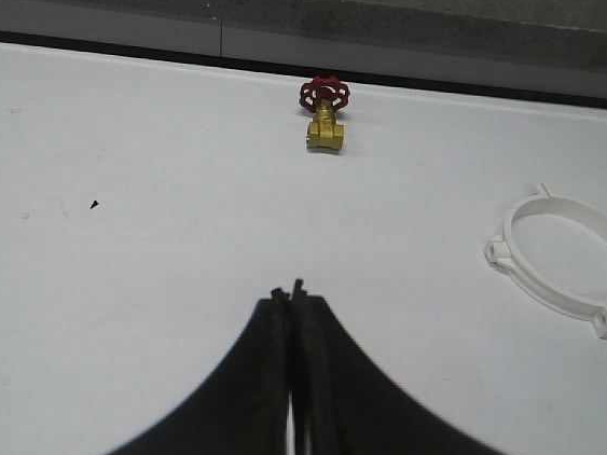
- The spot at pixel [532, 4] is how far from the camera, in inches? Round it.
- 23in
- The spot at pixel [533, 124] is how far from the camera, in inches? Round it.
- 24in
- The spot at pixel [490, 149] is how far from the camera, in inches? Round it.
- 22in
